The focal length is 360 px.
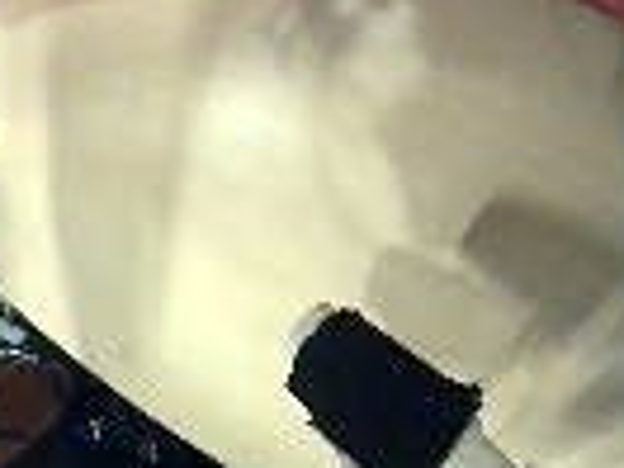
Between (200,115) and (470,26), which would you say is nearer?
(470,26)

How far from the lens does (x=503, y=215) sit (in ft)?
0.306

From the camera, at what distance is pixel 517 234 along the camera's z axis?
0.308 ft

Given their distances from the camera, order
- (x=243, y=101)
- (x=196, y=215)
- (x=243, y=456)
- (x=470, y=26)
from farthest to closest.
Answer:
1. (x=243, y=456)
2. (x=196, y=215)
3. (x=243, y=101)
4. (x=470, y=26)

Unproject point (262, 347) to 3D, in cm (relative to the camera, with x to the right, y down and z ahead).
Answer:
(-1.9, 4.6, 14.1)

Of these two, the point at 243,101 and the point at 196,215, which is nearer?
the point at 243,101

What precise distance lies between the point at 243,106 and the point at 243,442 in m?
0.172

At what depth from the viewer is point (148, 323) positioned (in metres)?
0.161

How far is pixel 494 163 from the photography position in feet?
0.292

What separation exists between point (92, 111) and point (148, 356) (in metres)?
0.130

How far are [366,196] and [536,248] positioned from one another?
0.050 metres

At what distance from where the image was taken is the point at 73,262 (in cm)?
16.3

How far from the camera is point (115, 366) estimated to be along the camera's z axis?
0.630ft

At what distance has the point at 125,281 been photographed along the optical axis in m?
0.153

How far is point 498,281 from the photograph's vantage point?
101mm

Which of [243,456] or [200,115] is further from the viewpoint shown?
[243,456]

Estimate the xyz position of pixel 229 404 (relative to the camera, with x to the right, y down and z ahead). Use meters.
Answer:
(-0.039, 0.087, 0.166)

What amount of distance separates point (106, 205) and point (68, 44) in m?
0.070

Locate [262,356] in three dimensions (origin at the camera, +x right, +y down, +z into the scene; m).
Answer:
(-0.019, 0.051, 0.143)

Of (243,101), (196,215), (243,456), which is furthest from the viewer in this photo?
(243,456)

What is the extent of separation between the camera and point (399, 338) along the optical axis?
119mm

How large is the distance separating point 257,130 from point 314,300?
0.060 meters
